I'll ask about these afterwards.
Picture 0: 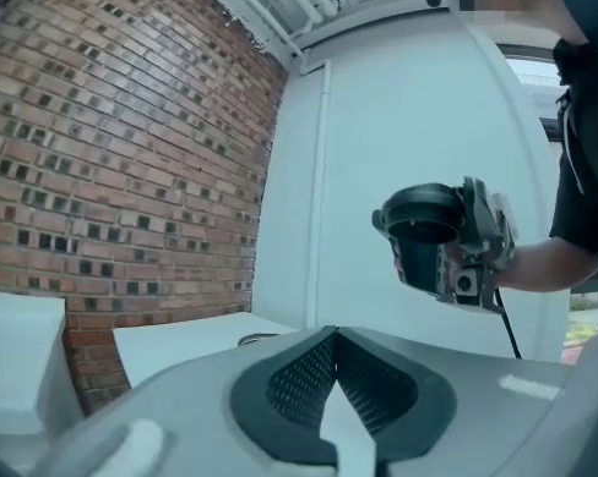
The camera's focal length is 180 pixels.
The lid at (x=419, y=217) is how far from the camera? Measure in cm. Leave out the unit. 13.1
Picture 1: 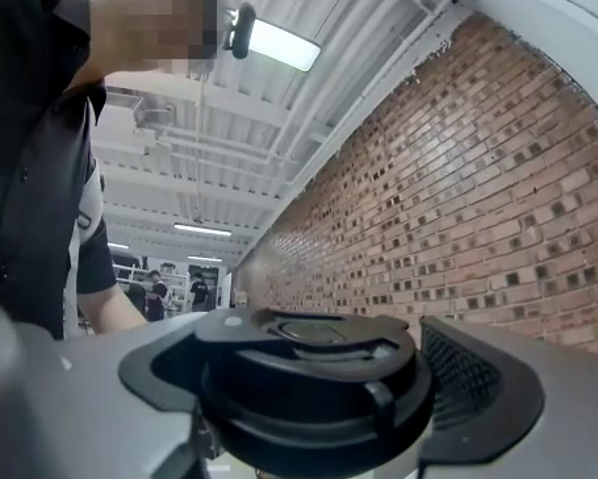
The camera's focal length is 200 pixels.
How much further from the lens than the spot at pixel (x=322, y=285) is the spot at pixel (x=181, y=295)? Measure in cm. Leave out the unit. 397.4
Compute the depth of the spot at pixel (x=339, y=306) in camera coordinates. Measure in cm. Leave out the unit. 140.5
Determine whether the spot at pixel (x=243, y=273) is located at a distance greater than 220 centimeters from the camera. Yes.
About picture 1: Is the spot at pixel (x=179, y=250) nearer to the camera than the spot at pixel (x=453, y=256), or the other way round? spot at pixel (x=453, y=256)
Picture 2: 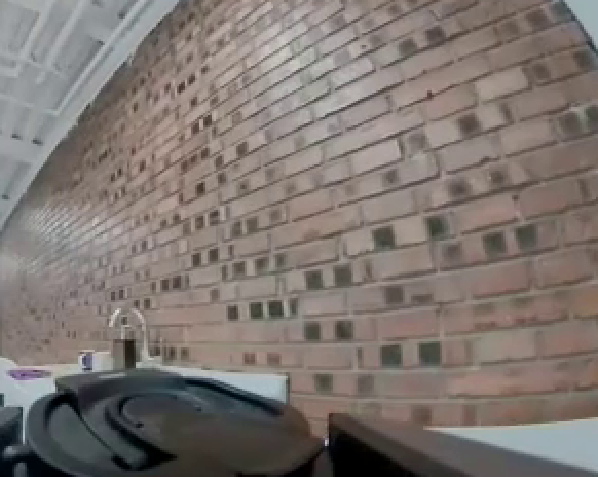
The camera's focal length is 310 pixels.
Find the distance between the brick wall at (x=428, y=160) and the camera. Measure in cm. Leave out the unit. 67.3
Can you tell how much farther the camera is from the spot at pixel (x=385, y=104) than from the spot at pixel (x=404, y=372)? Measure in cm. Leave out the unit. 10.6
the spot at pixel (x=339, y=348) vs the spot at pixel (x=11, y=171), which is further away spot at pixel (x=11, y=171)
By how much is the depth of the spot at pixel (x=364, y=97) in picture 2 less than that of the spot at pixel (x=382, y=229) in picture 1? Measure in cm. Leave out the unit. 34.0
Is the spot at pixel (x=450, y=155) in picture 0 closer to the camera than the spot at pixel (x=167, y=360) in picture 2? Yes.
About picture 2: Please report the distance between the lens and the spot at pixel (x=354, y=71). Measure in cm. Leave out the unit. 77.7
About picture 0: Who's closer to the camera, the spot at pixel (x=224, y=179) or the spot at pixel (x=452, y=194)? spot at pixel (x=452, y=194)
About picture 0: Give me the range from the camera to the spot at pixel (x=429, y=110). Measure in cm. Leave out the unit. 57.0
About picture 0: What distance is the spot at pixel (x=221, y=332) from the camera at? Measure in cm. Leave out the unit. 64.7
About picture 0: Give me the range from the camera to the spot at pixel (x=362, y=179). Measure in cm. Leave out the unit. 72.7
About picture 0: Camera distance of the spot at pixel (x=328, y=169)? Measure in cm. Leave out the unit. 83.2
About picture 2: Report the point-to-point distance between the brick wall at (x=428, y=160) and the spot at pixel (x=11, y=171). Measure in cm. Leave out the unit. 399.2
